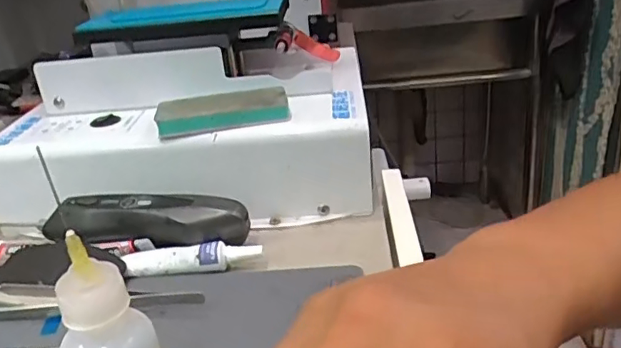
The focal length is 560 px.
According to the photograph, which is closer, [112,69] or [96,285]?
[96,285]

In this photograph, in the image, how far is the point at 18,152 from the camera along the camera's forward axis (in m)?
0.394

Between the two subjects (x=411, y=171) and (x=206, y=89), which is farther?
(x=411, y=171)

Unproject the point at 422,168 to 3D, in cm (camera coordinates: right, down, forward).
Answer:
(43.1, -2.0, 216.4)

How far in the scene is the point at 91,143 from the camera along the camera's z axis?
400 millimetres

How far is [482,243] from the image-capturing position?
8.23 inches

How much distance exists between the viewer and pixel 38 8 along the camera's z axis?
103.2 cm

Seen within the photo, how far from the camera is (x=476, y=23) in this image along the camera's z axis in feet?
4.353

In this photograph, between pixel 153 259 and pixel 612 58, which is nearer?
pixel 153 259

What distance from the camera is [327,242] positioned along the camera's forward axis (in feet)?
1.235

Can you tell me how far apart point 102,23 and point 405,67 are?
4.147 feet

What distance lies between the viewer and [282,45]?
1.425 feet

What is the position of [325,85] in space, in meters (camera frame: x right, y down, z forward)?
(0.012, -0.068, 0.432)

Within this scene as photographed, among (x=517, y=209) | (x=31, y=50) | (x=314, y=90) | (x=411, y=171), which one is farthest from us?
(x=411, y=171)

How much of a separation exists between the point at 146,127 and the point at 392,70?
128.1 cm

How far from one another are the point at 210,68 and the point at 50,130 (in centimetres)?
13.0

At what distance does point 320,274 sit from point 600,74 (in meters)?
1.062

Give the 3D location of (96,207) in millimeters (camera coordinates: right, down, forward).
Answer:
(-145, 22, 376)

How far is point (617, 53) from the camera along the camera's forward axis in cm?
106.6

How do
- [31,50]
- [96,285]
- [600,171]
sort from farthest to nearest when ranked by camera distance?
[600,171]
[31,50]
[96,285]

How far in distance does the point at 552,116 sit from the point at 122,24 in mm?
1085

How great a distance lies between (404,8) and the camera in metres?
1.306

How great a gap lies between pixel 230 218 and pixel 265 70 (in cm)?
20.1
